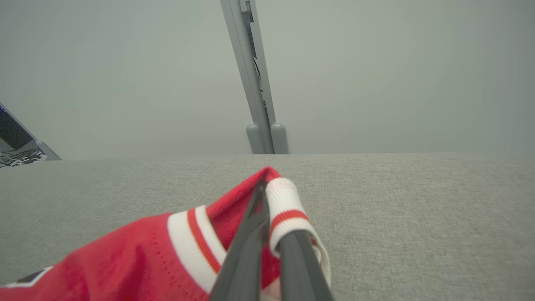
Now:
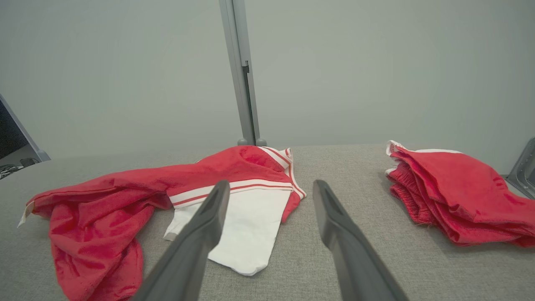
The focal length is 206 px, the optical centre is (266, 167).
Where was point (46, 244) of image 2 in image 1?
out of view
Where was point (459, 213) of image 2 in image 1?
out of view
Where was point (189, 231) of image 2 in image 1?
on the gripper
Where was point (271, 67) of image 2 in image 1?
[288, 6]
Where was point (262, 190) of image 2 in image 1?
out of view
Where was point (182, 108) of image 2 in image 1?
[168, 84]
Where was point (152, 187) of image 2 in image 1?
out of view
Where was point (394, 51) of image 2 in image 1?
out of view
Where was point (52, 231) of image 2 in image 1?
out of view
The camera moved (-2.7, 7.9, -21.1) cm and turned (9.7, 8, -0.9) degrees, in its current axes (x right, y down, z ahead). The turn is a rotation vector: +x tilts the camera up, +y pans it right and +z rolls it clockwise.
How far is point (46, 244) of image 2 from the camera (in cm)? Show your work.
Same point in image 1: out of view, so can't triangulate
Estimated depth: about 25.4 cm
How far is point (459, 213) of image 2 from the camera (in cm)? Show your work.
Same point in image 1: out of view, so can't triangulate
Estimated depth: about 19.2 cm
